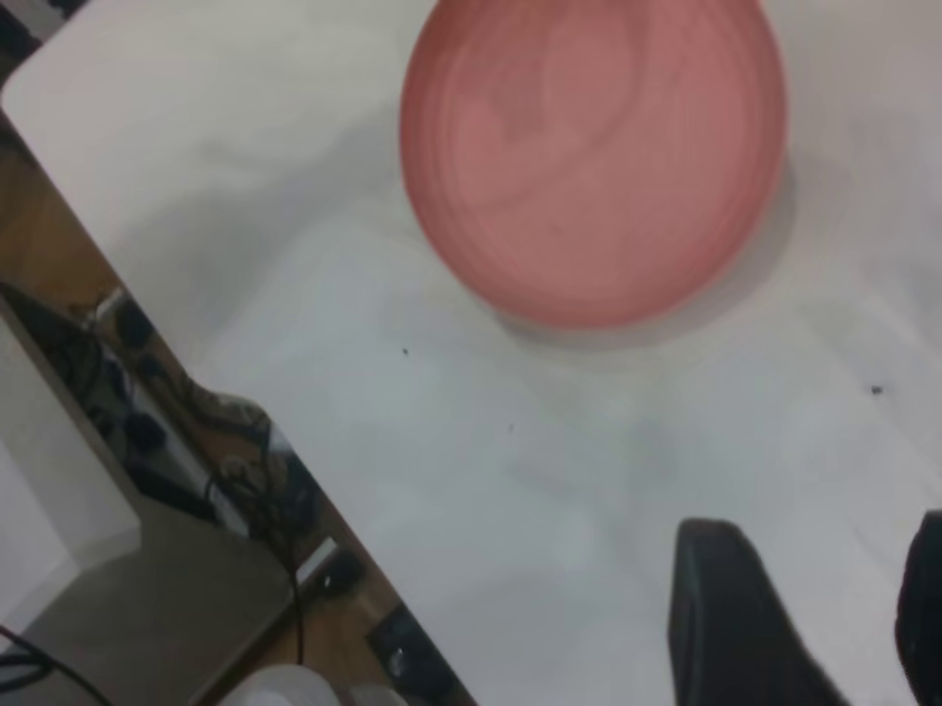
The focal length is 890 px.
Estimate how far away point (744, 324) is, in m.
0.470
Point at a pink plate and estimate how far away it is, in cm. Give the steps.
Position in the image: (593, 143)
Edges: (404, 163), (780, 163)
Span in the image = 780 - 404 = 376 px
Actual span ≈ 20.6 cm
Distance from the camera = focal length × actual span / span in the image = 890 × 20.6 / 376 = 48.8 cm
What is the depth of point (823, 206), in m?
0.481
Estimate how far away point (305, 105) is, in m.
0.657
